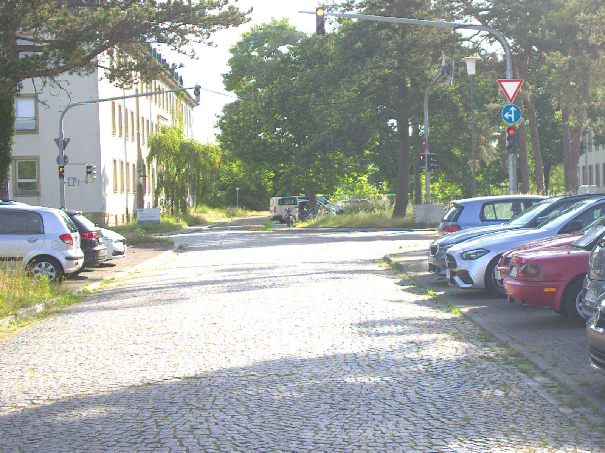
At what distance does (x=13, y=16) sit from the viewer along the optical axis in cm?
4106

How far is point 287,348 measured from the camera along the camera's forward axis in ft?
42.4

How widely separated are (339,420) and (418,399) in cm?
90

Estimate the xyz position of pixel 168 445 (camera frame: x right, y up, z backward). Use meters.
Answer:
(-0.82, -1.32, -7.88)

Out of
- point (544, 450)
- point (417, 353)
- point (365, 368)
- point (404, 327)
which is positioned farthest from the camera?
point (404, 327)

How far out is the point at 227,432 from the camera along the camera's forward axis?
324 inches

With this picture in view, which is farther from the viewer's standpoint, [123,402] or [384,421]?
[123,402]

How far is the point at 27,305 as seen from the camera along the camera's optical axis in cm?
1850

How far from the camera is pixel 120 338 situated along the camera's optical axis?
47.1 ft

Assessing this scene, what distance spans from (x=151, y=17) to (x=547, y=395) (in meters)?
31.6

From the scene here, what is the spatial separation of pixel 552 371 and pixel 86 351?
4.77 m

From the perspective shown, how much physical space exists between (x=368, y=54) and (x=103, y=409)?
2246 inches

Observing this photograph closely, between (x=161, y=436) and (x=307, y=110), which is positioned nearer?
(x=161, y=436)

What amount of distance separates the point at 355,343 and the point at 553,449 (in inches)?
220

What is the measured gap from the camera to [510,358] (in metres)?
12.6

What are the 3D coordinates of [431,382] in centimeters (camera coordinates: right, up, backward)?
(106, -127, -1064)

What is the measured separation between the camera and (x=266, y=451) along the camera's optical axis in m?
7.73

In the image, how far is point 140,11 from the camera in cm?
3978

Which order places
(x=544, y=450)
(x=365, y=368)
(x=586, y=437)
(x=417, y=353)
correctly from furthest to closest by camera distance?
(x=417, y=353)
(x=365, y=368)
(x=586, y=437)
(x=544, y=450)

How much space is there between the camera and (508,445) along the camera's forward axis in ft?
26.0

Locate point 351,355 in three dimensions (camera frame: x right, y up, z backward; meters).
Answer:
(0.47, -1.23, -12.44)

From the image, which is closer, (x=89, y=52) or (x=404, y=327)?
(x=404, y=327)

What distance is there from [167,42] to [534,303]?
2822 centimetres
